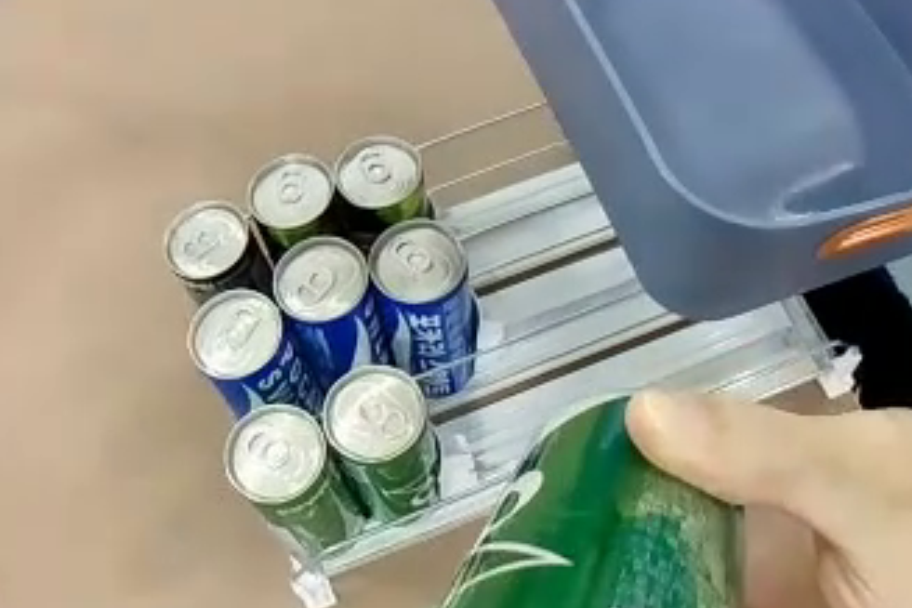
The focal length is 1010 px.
After flipping this image so left swaps with right, is the green can at (274, 461) on the left or right?
Options: right | left
right
If the blue-grey bin at (790, 76) were slid sideways to the nearer side edge of the photo, which edge would it reach, left or right?
Options: right | left
right
